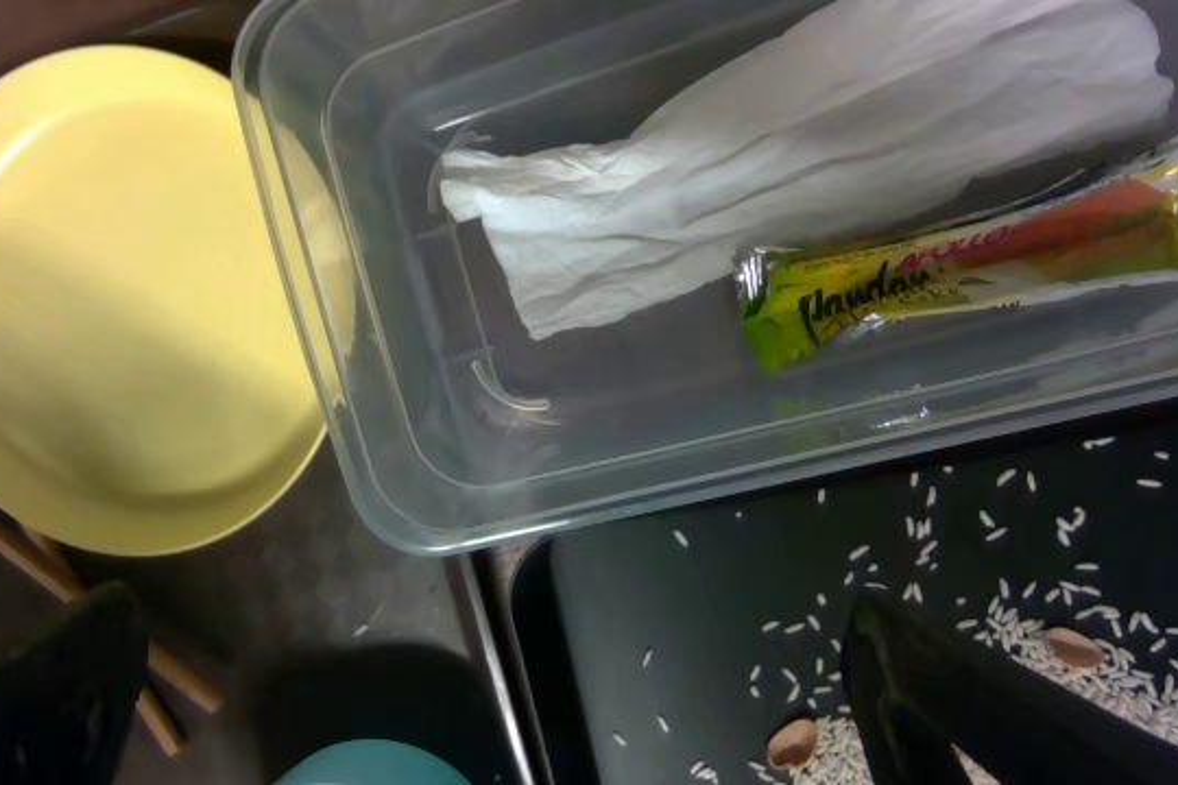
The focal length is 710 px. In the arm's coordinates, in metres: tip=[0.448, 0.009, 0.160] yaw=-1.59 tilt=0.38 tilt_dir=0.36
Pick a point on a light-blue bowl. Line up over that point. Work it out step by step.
Light-blue bowl: pixel (363, 753)
Where the gripper would land: (529, 522)
Error right in the picture ≈ -0.069 m
Error up in the picture ≈ -0.115 m
Picture right, in the arm's axes = (cos(yaw), sin(yaw)) = (cos(-1.59), sin(-1.59)) = (-0.019, -1.000)
Picture up, in the arm's axes = (-sin(yaw), cos(yaw)) = (1.000, -0.019)
Move = error right × picture right + error up × picture up = -0.069 × (-0.019, -1.000) + (-0.115) × (1.000, -0.019) = (-0.114, 0.071) m
New position = tip + move = (0.448, 0.009) + (-0.114, 0.071) = (0.334, 0.080) m
Length of the move = √((-0.114)² + 0.071²) = 0.134 m
Lined up before the move (within 0.02 m)? 0.134 ≥ 0.02, so no
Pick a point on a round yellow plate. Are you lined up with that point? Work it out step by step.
Round yellow plate: pixel (105, 360)
Where the gripper would land: (529, 522)
Error right in the picture ≈ -0.178 m
Error up in the picture ≈ 0.032 m
Picture right, in the arm's axes = (cos(yaw), sin(yaw)) = (cos(-1.59), sin(-1.59)) = (-0.019, -1.000)
Picture up, in the arm's axes = (-sin(yaw), cos(yaw)) = (1.000, -0.019)
Move = error right × picture right + error up × picture up = -0.178 × (-0.019, -1.000) + 0.032 × (1.000, -0.019) = (0.035, 0.177) m
New position = tip + move = (0.448, 0.009) + (0.035, 0.177) = (0.483, 0.186) m
Length of the move = √(0.035² + 0.177²) = 0.180 m
Lined up (within 0.02 m)? 0.180 ≥ 0.02, so no
